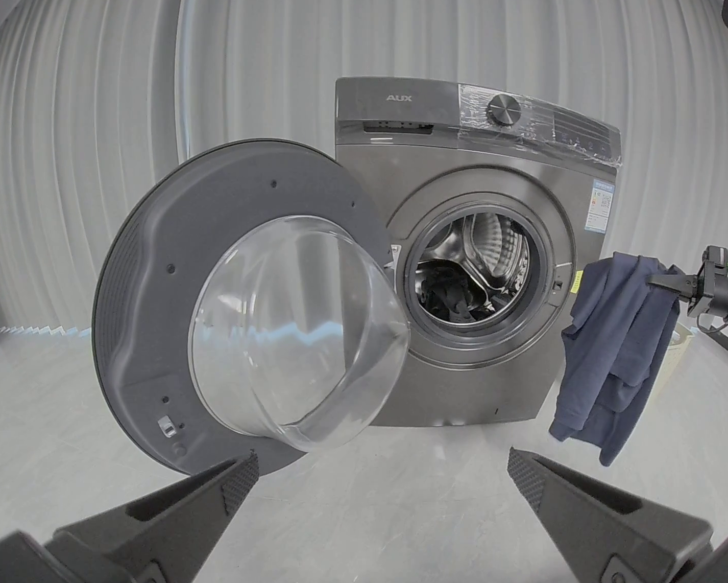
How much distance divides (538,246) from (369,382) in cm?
43.9

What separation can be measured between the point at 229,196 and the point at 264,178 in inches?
1.62

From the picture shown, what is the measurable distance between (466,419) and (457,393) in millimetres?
117

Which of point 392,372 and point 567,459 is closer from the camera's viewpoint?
point 392,372

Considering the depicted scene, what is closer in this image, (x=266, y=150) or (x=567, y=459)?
(x=266, y=150)

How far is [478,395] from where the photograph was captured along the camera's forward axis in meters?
0.635

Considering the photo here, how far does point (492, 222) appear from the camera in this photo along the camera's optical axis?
763mm

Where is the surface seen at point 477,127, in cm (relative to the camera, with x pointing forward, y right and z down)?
(40.4, 19.1, -29.0)

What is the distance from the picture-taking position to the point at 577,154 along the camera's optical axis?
15.71 inches

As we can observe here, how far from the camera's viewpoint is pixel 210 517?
57 millimetres

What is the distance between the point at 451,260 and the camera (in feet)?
2.596

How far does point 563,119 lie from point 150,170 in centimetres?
133.3

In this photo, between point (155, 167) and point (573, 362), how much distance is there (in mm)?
1437

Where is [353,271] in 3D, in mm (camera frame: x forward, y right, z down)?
(340, -14, -26)

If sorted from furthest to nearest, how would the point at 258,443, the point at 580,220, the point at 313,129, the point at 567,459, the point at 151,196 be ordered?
1. the point at 313,129
2. the point at 567,459
3. the point at 580,220
4. the point at 258,443
5. the point at 151,196

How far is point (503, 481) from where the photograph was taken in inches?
20.40

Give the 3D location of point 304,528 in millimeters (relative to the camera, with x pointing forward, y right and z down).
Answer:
(438, -139, 513)

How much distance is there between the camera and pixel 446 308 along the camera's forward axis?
689mm

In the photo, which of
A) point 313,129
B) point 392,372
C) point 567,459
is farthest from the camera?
point 313,129

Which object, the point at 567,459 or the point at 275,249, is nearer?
the point at 275,249

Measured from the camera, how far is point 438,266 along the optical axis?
0.793 meters

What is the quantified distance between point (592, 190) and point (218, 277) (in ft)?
2.189

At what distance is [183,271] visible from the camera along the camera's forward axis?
0.661ft
